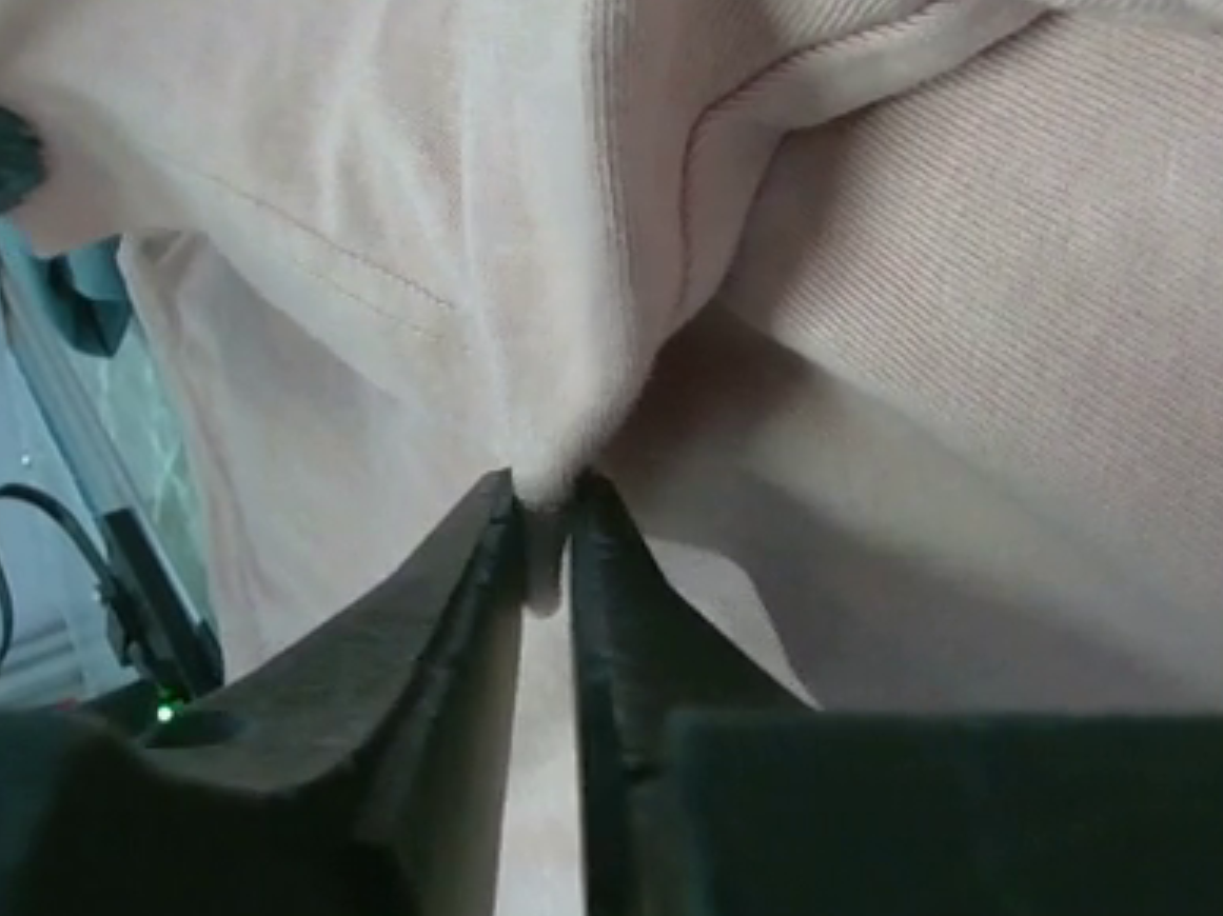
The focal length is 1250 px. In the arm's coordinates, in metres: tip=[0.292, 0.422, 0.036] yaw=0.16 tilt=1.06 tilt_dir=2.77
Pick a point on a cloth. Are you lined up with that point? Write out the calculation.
Cloth: at (924, 86)
Where the gripper would land if it went straight down: (543, 505)
Error right in the image: about 0.038 m
Error up in the image: about 0.056 m
Image right, in the arm's axes = (cos(yaw), sin(yaw)) = (cos(0.16), sin(0.16)) = (0.987, 0.159)
Image up, in the arm's axes = (-sin(yaw), cos(yaw)) = (-0.159, 0.987)
Move = error right * image right + error up * image up = 0.038 * (0.987, 0.159) + 0.056 * (-0.159, 0.987) = (0.029, 0.061) m
Target = tip + move = (0.292, 0.422) + (0.029, 0.061) = (0.321, 0.483) m
Length of the move = sqrt(0.029^2 + 0.061^2) = 0.068 m
Lined up (within 0.02 m)? 0.068 >= 0.02, so no
